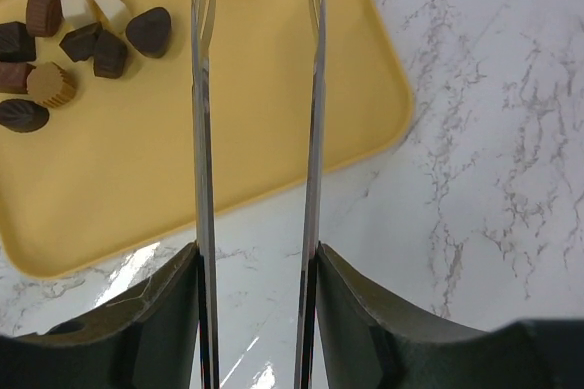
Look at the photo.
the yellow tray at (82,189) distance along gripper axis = 4.4 inches
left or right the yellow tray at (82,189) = Left
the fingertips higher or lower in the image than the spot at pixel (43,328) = Higher
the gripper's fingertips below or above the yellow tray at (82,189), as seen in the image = Below
